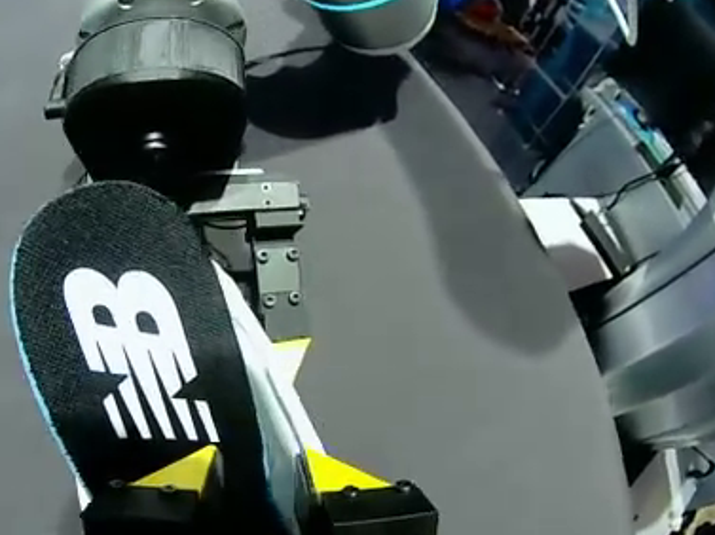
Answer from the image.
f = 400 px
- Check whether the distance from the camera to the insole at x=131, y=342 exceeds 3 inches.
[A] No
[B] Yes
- [B] Yes
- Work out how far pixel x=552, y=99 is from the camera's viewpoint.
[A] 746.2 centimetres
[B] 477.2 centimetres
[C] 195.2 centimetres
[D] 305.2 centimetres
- [C] 195.2 centimetres
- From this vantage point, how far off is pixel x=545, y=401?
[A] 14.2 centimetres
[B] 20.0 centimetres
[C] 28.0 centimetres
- [C] 28.0 centimetres
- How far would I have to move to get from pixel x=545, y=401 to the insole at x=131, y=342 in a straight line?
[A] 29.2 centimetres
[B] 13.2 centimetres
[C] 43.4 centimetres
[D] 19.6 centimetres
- [A] 29.2 centimetres
